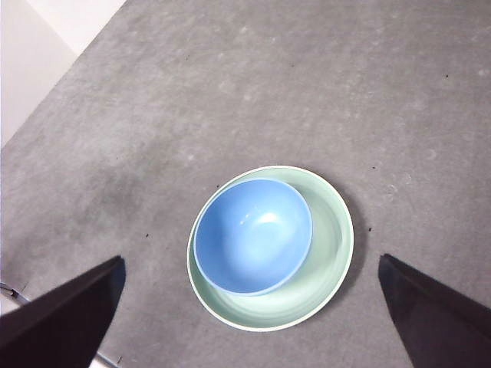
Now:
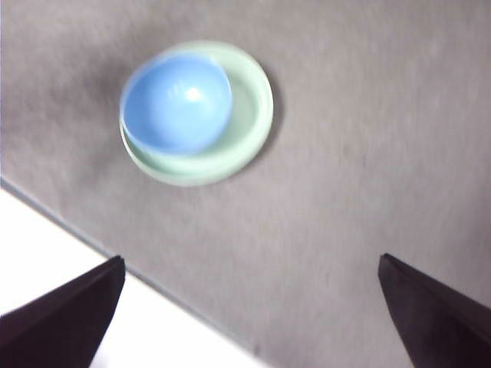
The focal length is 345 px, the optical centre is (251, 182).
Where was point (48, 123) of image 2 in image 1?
[71, 243]
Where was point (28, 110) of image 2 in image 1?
[55, 234]
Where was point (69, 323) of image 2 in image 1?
on the gripper
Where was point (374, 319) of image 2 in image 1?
out of view
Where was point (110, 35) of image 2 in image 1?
[124, 156]
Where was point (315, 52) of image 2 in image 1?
[304, 135]
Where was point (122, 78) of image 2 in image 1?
[134, 191]
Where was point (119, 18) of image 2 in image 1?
[132, 140]
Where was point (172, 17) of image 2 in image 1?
[175, 131]
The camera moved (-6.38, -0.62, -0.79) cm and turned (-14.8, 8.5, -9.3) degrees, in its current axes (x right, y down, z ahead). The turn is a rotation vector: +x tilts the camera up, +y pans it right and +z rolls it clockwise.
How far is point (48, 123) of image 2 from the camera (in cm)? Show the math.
Match in image 1: (71, 243)
Lens distortion: small
Corrected for the turn = (71, 243) rotated by (14.8, -8.5, 9.3) degrees = (-1, 118)
Shift in x = -1 − 48 = -49 px
Pixels from centre = -1 − 251 = -252 px
Depth = (focal length × move right − pixels from centre × move ahead) ÷ shift = (345 × (-6.38) − (-252) × (-0.79)) ÷ (-49) = (-2201.1 − 199.08) ÷ (-49) = -2400.18 ÷ (-49) = 49.0 cm
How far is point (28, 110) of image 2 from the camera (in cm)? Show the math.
Match in image 1: (55, 234)
Lens distortion: small
Corrected for the turn = (55, 234) rotated by (14.8, -8.5, 9.3) degrees = (-20, 105)
Shift in x = -20 − 28 = -48 px
Pixels from centre = -20 − 251 = -271 px
Depth = (focal length × move right − pixels from centre × move ahead) ÷ shift = (345 × (-6.38) − (-271) × (-0.79)) ÷ (-48) = (-2201.1 − 214.09) ÷ (-48) = -2415.19 ÷ (-48) = 50.3 cm
